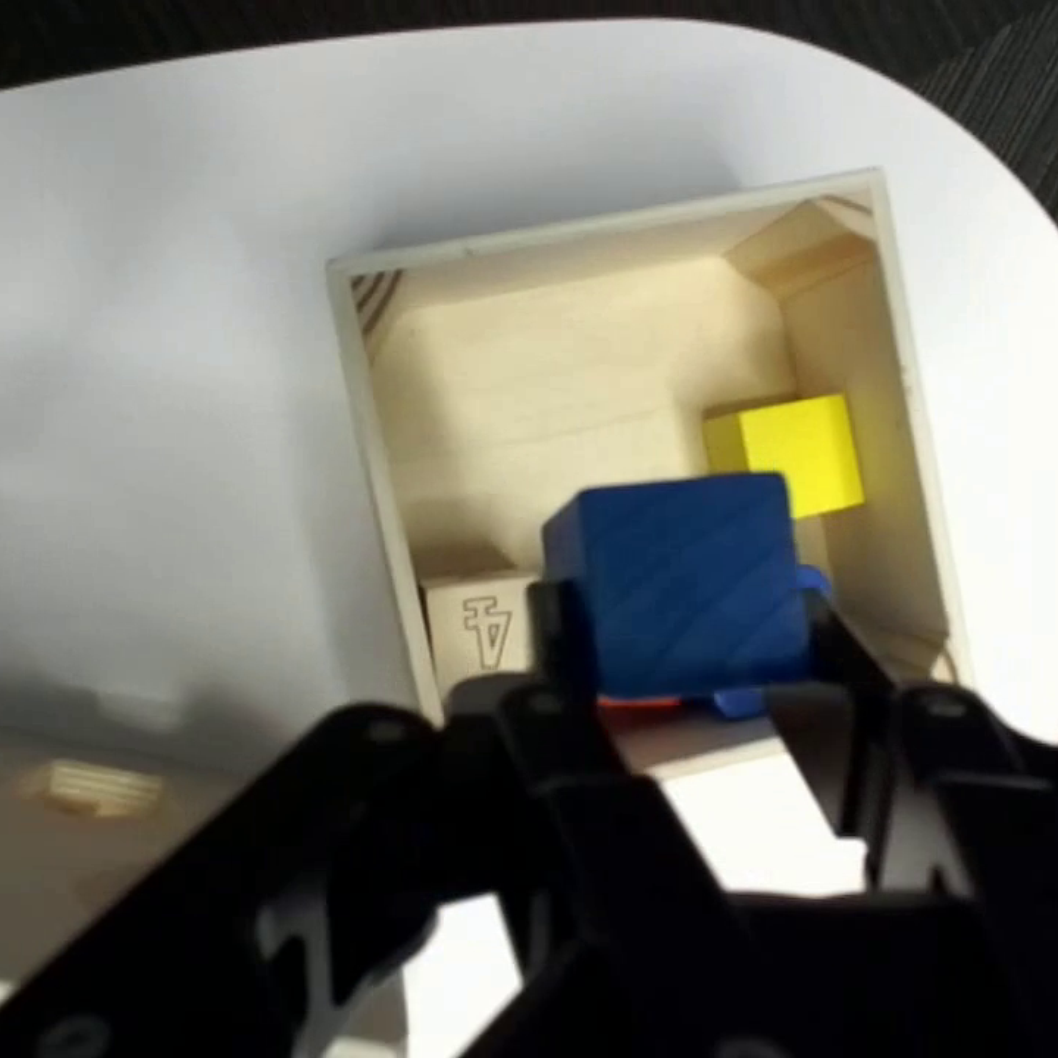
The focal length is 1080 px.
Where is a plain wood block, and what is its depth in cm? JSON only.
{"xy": [476, 614], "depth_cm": 27.2}
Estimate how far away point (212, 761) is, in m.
0.302
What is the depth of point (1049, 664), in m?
0.331
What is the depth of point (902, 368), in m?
0.261
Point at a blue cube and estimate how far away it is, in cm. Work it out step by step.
Location: (666, 548)
Opposite edges: (574, 600), (795, 577)
Span in pixels = √((795 − 574)² + (600 − 577)²) = 222 px
Actual span ≈ 3.1 cm
Depth = focal length × actual span / span in pixels = 1080 × 3.1 / 222 = 15.1 cm
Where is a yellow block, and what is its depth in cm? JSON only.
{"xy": [783, 438], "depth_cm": 28.5}
